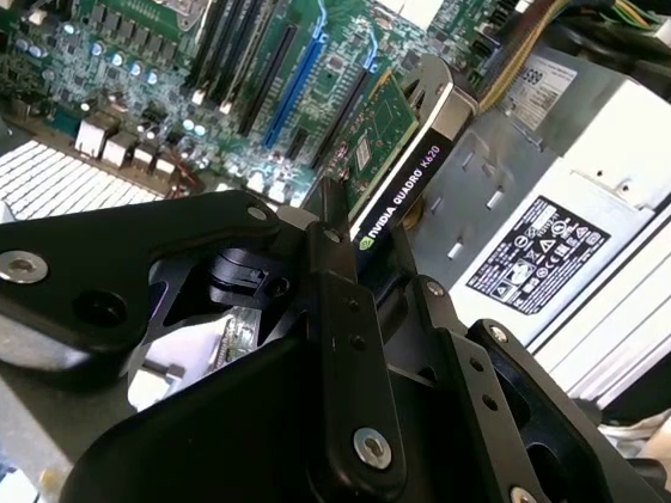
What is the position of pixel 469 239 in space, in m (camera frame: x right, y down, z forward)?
(0.078, -0.007, 0.275)

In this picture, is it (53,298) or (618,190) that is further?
(618,190)

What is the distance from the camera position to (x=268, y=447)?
0.216 ft

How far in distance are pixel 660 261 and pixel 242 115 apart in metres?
0.42

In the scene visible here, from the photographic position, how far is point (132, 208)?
0.09 meters

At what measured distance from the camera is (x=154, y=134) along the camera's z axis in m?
0.36

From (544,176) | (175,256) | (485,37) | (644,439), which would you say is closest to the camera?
(175,256)

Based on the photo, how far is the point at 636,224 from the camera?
24.7cm

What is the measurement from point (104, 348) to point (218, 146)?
1.091ft

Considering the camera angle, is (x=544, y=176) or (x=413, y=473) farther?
(x=544, y=176)

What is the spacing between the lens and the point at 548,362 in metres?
0.53

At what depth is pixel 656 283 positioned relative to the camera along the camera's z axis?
47.3 centimetres

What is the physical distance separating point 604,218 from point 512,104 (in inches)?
3.83

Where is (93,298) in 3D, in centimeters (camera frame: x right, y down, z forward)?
(-3.5, 0.7, 6.8)

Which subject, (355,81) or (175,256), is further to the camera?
(355,81)

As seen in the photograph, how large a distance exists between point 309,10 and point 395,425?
0.32 m

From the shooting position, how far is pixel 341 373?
2.93 inches

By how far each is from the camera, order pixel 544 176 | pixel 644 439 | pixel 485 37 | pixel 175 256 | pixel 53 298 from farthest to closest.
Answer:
pixel 644 439, pixel 485 37, pixel 544 176, pixel 175 256, pixel 53 298

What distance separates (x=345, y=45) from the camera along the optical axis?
13.19 inches

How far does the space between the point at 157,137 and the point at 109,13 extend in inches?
3.59

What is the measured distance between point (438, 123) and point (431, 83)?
0.01 metres

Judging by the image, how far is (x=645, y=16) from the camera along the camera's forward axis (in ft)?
0.85

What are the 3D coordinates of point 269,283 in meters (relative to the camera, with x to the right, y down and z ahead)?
(-0.015, 0.007, 0.110)
